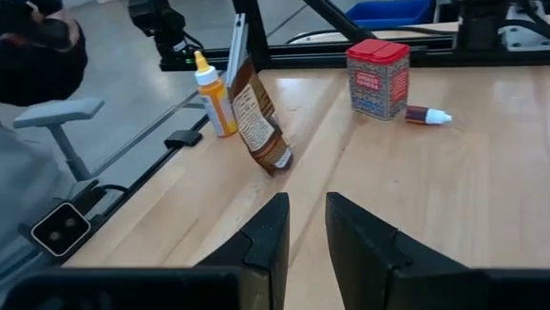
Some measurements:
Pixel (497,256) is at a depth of 8.8 in.
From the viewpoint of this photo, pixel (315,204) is 11.9 in away.
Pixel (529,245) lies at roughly 8.8 in from the camera.
